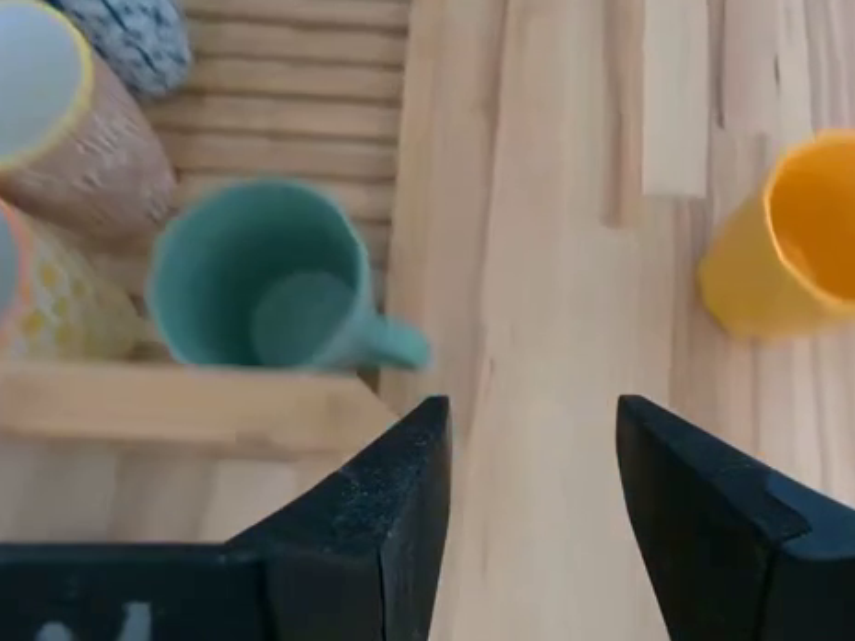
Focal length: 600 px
If you convert top-origin pixel y to y-up coordinates using y' = height - y, which has the larger y', the handle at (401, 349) or the yellow-rimmed mug at (833, 250)?
the yellow-rimmed mug
Swinging the camera left or right: which one points it more away from the green mug at (258, 291)?
right
When the wrist drifts left in the image from above the green mug at (258, 291), is it going toward or away from the handle?
away from
Which edge of the image, right or left, should be trimmed inward to remove the yellow-rimmed mug at (833, 250) while keeping the handle?
right
Suppose two grippers wait at opposite side edges of the image. Which one, left or right, has the shorter reach to the yellow-rimmed mug at (833, 250)?
right
